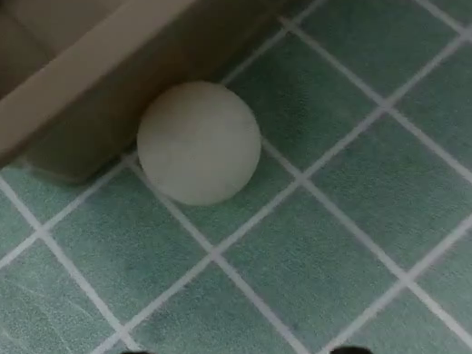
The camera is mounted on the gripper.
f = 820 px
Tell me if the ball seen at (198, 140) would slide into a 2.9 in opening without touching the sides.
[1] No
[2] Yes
2
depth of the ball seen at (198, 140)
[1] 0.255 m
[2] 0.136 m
1
